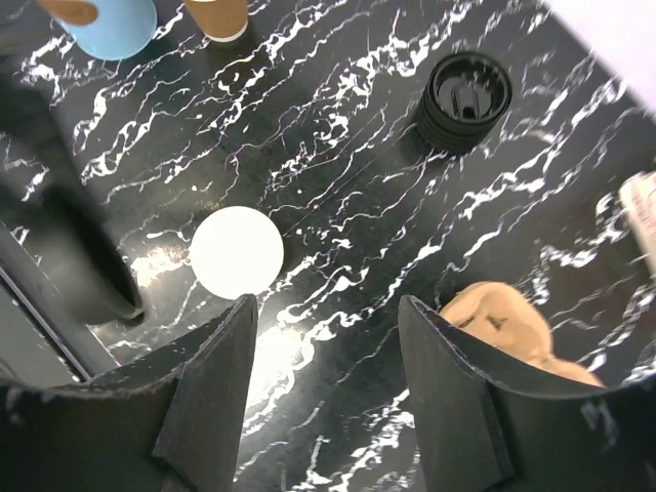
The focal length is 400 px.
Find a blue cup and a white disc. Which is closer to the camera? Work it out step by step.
Blue cup: at (108, 23), depth ≈ 43.9 cm
White disc: at (236, 252), depth ≈ 38.3 cm
Depths: 38.3 < 43.9
Closer to the camera: white disc
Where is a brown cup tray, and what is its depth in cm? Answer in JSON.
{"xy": [518, 328], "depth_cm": 42.7}
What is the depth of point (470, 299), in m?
0.412
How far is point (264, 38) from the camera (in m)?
0.507
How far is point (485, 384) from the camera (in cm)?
7.0
